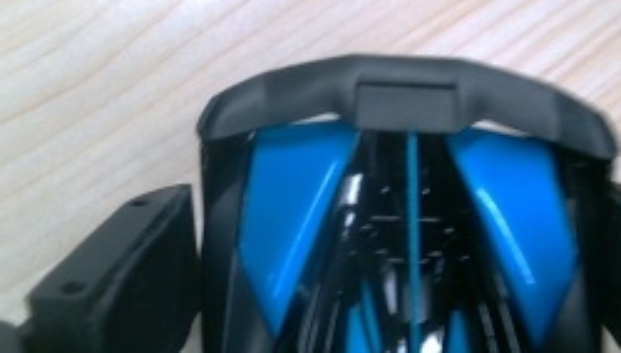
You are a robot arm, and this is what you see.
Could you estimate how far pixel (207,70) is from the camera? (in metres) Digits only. 0.131
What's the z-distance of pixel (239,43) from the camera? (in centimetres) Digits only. 13.4
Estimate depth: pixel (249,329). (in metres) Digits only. 0.076
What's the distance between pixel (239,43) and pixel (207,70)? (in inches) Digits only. 0.4
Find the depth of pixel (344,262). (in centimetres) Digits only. 7.8
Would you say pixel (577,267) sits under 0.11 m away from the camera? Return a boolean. True
